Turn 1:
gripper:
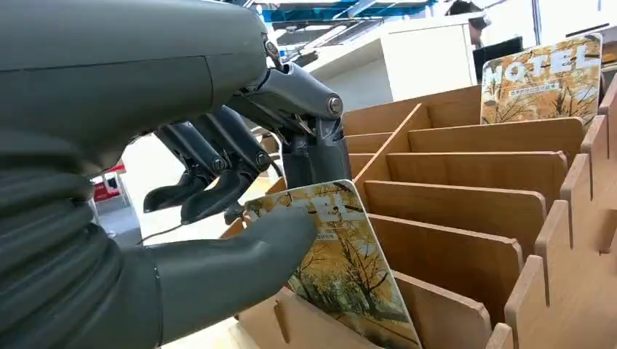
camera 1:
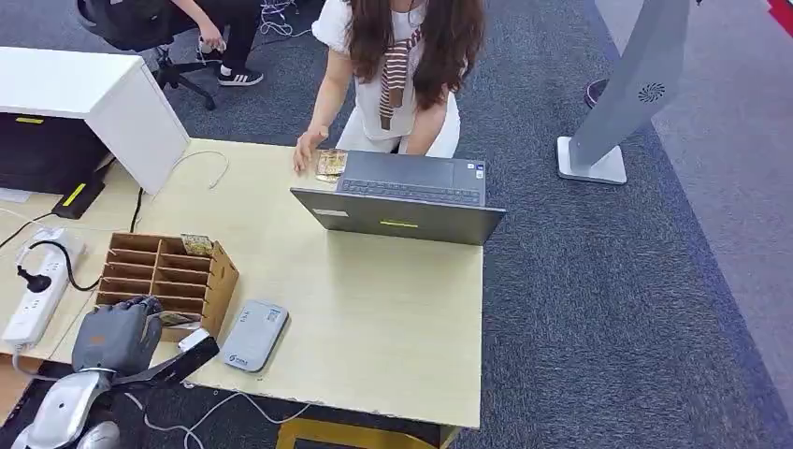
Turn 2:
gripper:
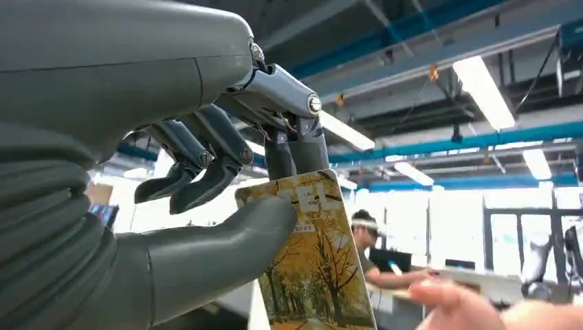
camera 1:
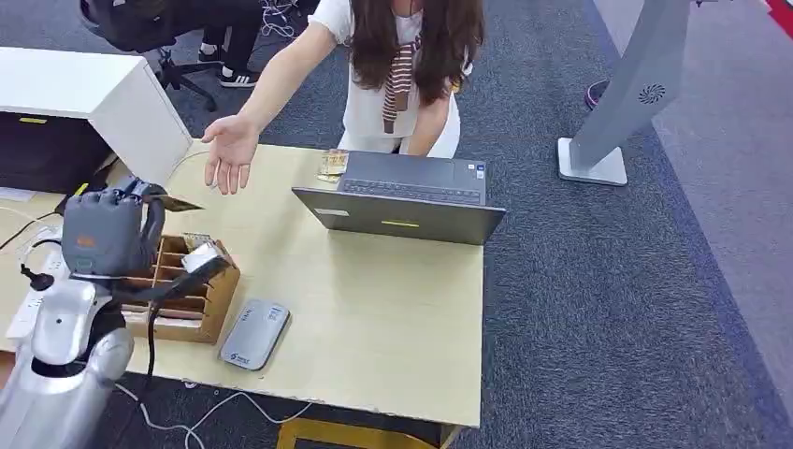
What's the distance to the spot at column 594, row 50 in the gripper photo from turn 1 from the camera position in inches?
6.2

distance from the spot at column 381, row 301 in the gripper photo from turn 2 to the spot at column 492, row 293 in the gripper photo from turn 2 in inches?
30.0

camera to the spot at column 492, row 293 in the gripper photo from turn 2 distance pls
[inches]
79.7

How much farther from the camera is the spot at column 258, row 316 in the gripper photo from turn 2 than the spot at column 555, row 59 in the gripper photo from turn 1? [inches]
11.3

